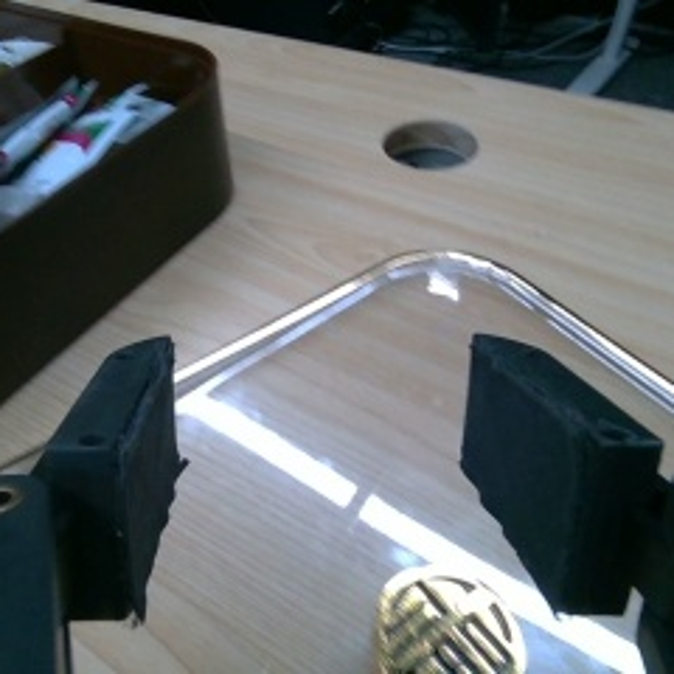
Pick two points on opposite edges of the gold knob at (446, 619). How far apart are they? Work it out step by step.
True span: about 3.1 cm
Opposite edges: (377, 619), (512, 619)
Apparent span = 512 - 377 = 135 px
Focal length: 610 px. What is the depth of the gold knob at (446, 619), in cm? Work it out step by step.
Depth = focal length * true span / apparent span = 610 * 3.1 / 135 = 14.0 cm
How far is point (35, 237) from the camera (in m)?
0.212
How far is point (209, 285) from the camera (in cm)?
26.8
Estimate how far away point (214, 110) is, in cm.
26.6
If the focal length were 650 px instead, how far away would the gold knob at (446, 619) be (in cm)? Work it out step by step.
Depth = focal length * true span / apparent span = 650 * 3.1 / 135 = 14.9 cm
